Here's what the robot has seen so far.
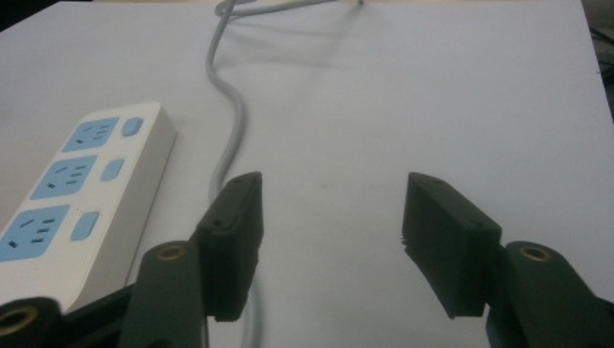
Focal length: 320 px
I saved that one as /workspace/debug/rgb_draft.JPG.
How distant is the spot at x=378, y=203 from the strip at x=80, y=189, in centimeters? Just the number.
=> 18.5
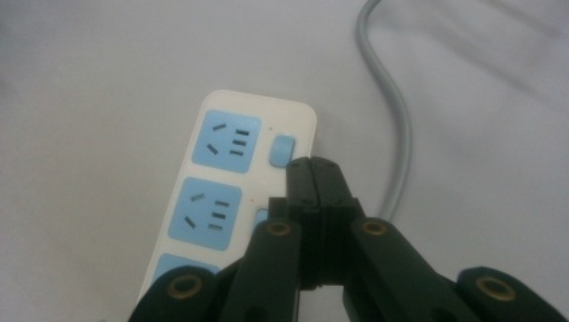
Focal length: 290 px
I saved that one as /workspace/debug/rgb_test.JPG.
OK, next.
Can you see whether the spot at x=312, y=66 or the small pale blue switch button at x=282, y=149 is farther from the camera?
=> spot at x=312, y=66
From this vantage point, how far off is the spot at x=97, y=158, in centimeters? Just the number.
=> 20.1
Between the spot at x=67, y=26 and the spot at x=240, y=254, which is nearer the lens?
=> spot at x=240, y=254
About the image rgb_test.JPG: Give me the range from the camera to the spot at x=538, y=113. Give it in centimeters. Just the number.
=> 18.9
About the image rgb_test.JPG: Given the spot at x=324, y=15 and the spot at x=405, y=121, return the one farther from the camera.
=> spot at x=324, y=15
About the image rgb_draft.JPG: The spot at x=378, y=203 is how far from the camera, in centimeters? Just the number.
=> 18.9
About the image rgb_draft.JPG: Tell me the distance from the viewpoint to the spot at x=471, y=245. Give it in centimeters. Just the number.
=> 6.9
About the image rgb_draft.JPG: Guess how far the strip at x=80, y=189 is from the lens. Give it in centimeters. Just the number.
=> 19.5
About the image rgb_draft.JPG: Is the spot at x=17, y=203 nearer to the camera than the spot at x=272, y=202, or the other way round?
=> spot at x=272, y=202
